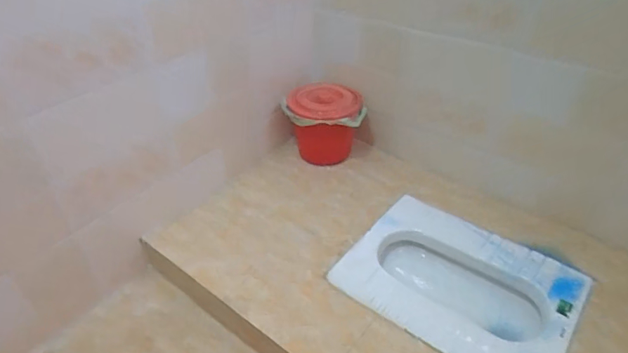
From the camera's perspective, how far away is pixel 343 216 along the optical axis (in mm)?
1170

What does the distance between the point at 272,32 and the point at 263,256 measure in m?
0.699

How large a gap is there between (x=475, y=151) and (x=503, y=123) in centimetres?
11.1

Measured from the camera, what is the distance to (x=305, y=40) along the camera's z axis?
4.473ft

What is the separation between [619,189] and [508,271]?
33.5 centimetres

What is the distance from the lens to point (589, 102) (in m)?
1.057

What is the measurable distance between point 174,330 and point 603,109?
1.135 m

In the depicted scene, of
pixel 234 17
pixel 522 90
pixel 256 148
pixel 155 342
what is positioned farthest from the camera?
pixel 256 148

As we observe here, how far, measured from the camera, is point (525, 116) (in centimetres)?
114.6

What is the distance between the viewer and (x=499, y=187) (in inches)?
47.35

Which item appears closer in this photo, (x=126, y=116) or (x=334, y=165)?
(x=126, y=116)

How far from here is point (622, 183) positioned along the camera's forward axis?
106.0cm

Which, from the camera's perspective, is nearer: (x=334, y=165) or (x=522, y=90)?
(x=522, y=90)

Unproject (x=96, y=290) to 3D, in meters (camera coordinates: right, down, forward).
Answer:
(-0.515, 0.271, 1.041)

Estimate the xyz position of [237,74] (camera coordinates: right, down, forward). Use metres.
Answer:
(-0.255, -0.338, 1.456)

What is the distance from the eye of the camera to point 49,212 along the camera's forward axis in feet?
3.019

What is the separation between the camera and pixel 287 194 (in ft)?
4.051

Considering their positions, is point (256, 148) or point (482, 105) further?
point (256, 148)

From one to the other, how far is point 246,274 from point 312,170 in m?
0.431

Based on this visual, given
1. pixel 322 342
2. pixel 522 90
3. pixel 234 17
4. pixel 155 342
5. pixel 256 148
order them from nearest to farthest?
pixel 322 342 → pixel 155 342 → pixel 522 90 → pixel 234 17 → pixel 256 148

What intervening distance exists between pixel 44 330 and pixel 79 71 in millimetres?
580

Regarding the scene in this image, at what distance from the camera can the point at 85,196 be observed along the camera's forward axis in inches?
37.90

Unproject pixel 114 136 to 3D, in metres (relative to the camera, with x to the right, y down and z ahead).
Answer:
(-0.435, -0.088, 0.958)
